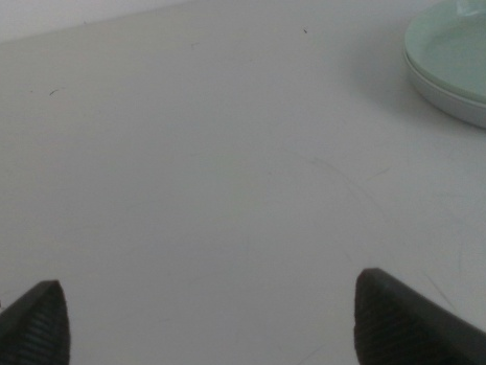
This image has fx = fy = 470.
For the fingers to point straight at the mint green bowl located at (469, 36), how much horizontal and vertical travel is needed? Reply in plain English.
Move 0.237 m to the right and 0.040 m up.
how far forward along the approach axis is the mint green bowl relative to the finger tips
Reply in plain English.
Still 0.339 m.
